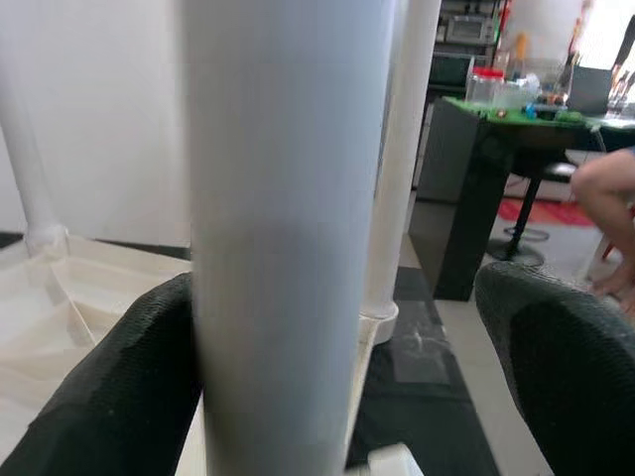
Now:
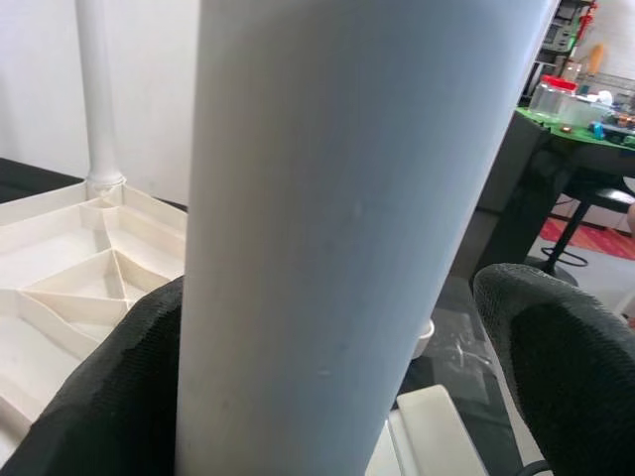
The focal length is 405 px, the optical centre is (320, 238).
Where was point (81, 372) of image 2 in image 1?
on the gripper
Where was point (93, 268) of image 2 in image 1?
[53, 323]
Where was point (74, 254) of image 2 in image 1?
[29, 310]
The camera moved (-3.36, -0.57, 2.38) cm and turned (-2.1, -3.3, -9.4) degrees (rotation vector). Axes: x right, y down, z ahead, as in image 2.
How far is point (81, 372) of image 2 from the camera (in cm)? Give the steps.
Same point in image 1: it moves with the camera, so can't triangulate
Estimated depth ≈ 6.0 cm
